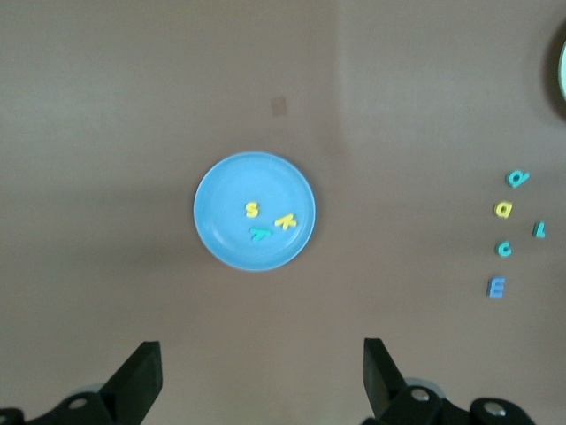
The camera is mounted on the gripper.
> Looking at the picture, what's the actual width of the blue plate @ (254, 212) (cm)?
roughly 19.8 centimetres
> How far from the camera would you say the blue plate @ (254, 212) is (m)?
roughly 0.573 metres
